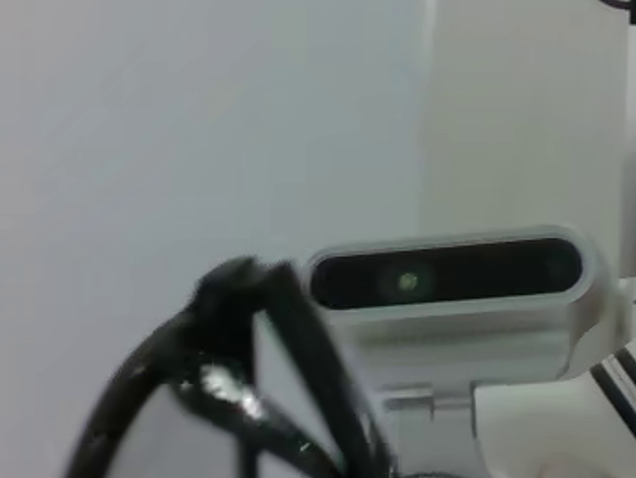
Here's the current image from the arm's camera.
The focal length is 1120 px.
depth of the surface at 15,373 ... 30.1 inches.
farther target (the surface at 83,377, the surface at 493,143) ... The surface at 493,143.
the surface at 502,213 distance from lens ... 73.6 inches.
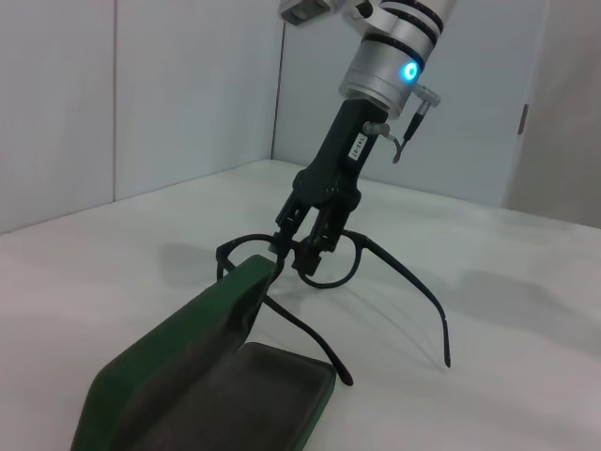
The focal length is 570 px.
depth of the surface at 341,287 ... 20.7 inches.
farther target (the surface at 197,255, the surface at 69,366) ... The surface at 197,255.
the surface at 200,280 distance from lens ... 19.8 inches.
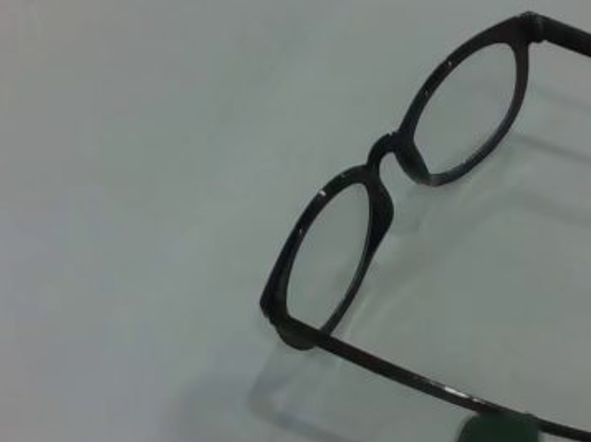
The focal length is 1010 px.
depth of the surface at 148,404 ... 13.7 inches.
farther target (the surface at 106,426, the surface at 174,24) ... The surface at 174,24.
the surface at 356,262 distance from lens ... 14.4 inches.
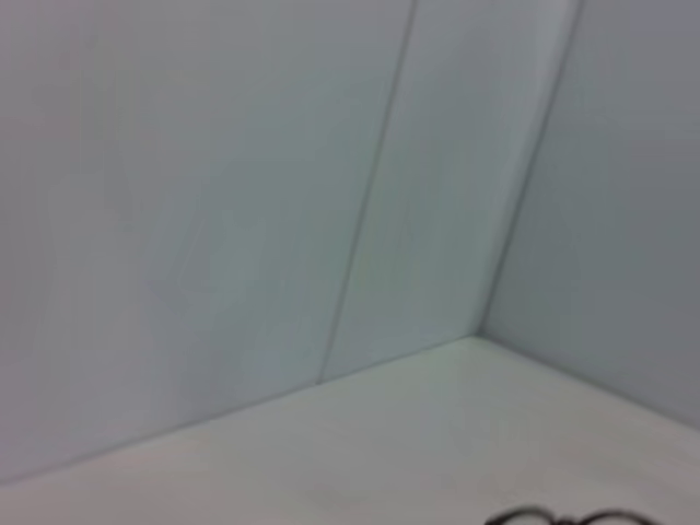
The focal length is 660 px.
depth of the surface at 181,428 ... 20.4 inches.
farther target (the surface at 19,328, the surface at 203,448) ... The surface at 203,448.
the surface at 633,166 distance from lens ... 33.1 inches.
